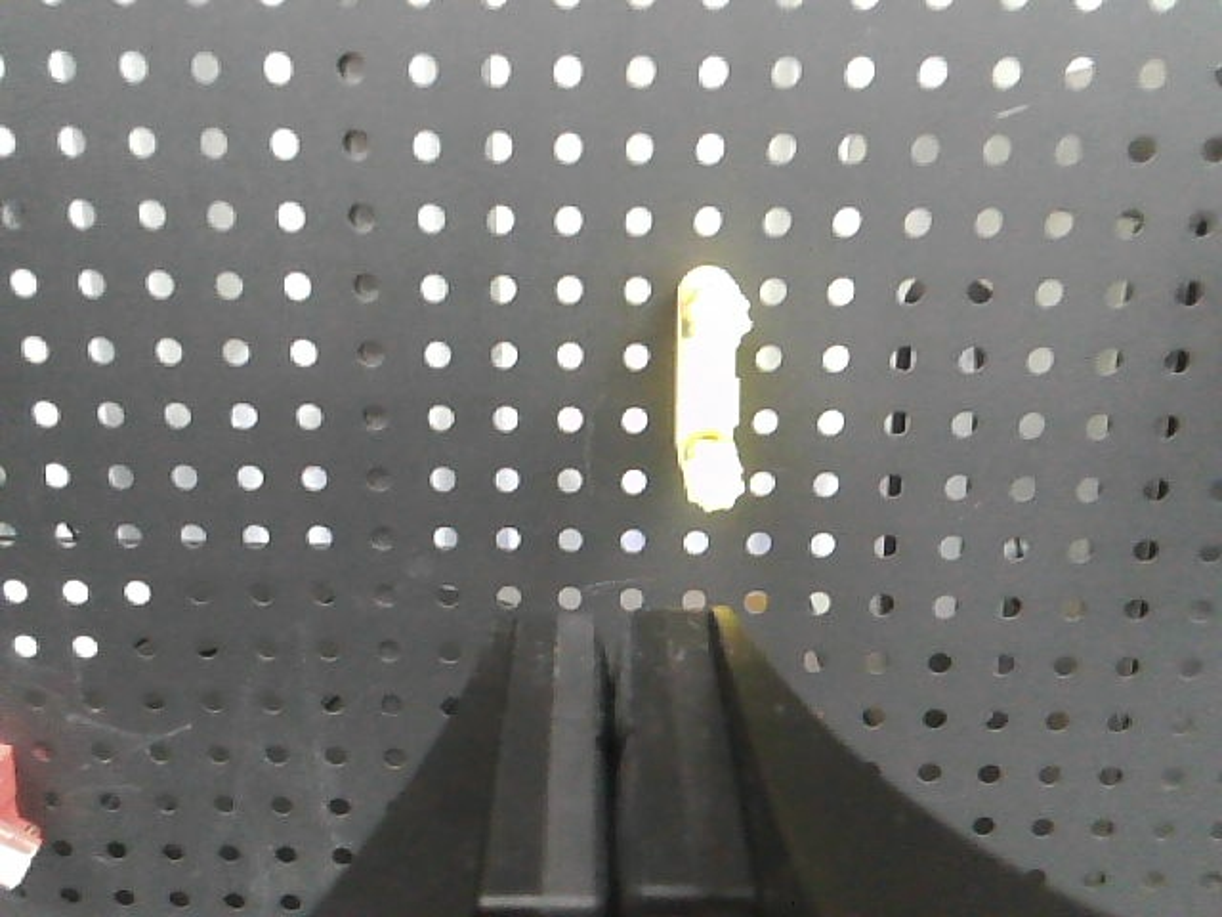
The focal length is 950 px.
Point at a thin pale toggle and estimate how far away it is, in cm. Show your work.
Pixel: (709, 392)
Edges: (707, 511), (715, 266)
Size in the image = √((715 − 707)² + (511 − 266)²) = 245 px
Physical size ≈ 5.7 cm
Distance = focal length × physical size / size in the image = 950 × 5.7 / 245 = 22.1 cm
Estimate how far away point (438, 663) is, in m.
0.254
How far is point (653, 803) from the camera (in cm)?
7.9
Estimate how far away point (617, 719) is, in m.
0.095
